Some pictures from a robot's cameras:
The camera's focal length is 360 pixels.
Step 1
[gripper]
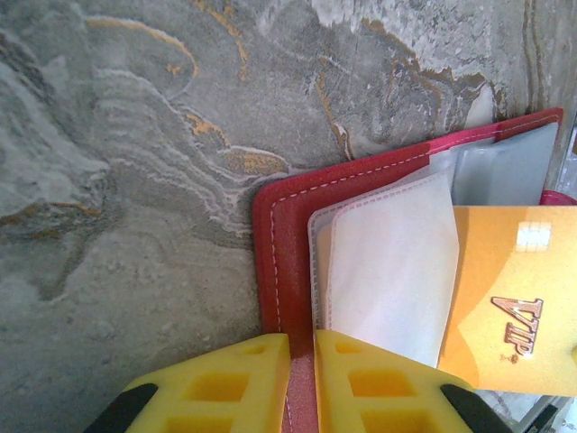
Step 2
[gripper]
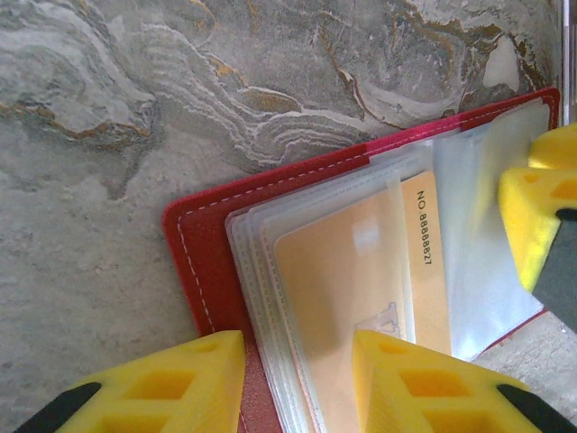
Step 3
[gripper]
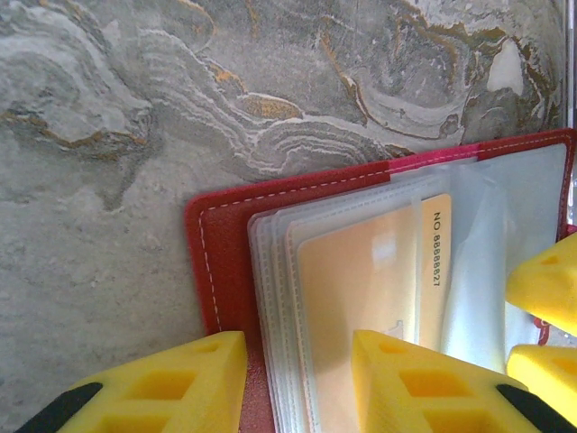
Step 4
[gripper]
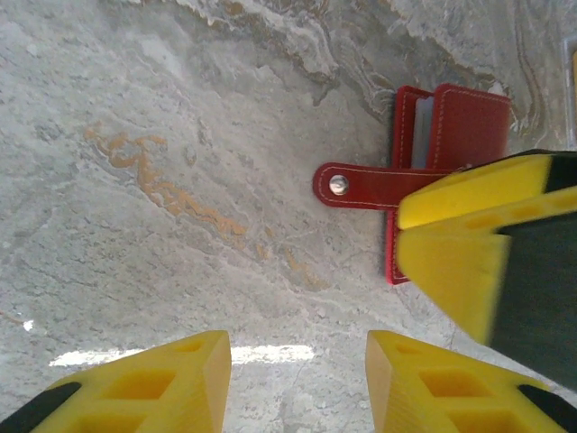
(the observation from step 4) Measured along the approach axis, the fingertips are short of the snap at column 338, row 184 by 9 cm.
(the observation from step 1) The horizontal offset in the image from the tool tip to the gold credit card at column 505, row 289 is 7 cm right.
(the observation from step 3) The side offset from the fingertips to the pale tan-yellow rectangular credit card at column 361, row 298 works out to 2 cm right.
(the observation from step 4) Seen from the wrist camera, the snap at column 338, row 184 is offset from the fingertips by 2 cm right.
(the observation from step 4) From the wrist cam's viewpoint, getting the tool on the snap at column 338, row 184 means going up.
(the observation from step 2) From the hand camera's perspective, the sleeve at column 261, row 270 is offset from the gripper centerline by 2 cm up.
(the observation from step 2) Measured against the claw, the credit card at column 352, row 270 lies right.
